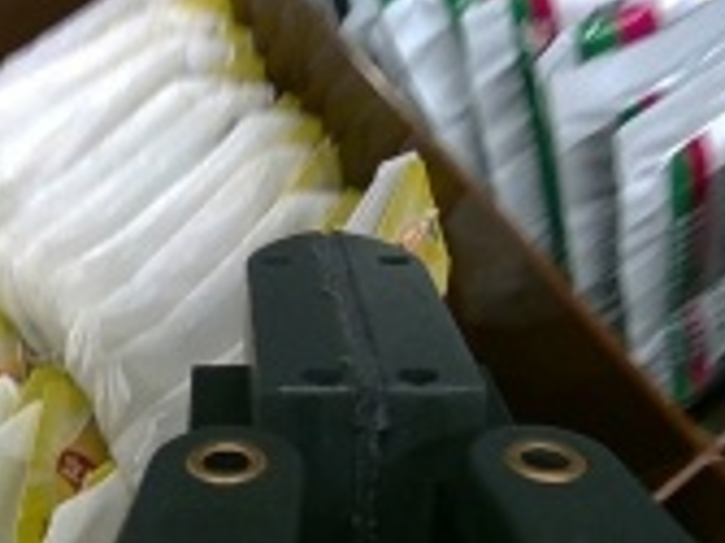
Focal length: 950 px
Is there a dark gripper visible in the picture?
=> Yes, there is.
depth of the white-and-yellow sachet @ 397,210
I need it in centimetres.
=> about 15.4 centimetres
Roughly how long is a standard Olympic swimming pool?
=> 50 metres
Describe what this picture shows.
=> A dark gripper reaches over a row of white-and-yellow packets, with a brown divider separating them from silvery packets with green and red markings.
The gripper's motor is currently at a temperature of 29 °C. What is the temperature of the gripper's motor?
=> The gripper's motor is at 29 °C.
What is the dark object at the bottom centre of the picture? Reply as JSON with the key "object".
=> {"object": "gripper"}
